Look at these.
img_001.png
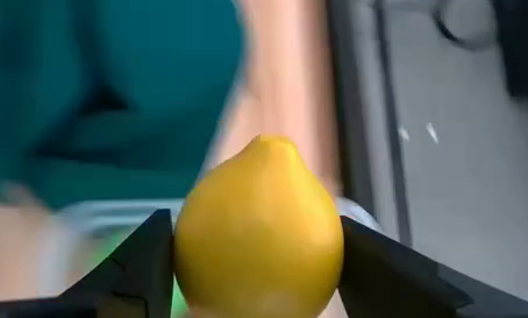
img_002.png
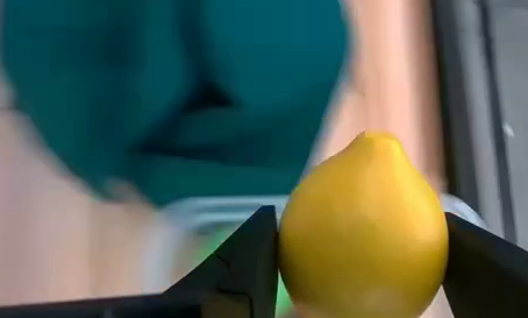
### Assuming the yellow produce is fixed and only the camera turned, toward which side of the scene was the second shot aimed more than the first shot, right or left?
left

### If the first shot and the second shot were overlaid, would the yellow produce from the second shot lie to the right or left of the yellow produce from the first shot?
right

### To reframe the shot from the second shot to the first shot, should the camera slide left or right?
right

